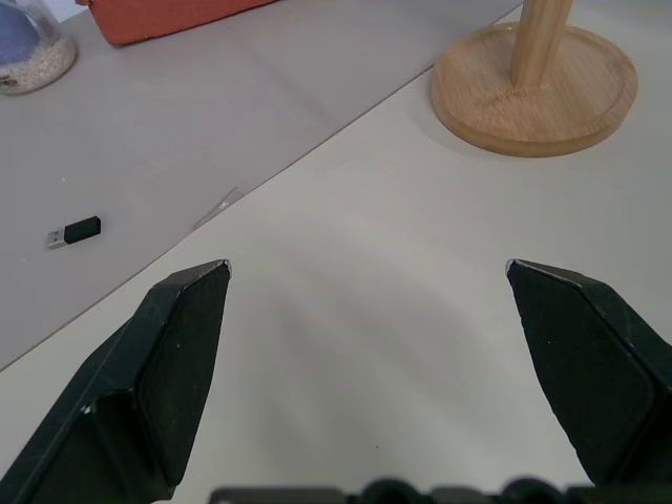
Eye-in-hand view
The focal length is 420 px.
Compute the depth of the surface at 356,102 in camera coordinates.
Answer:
Estimated at 0.318 meters.
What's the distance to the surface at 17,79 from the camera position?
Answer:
Its depth is about 0.375 meters.
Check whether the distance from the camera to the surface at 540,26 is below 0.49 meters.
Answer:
Yes.
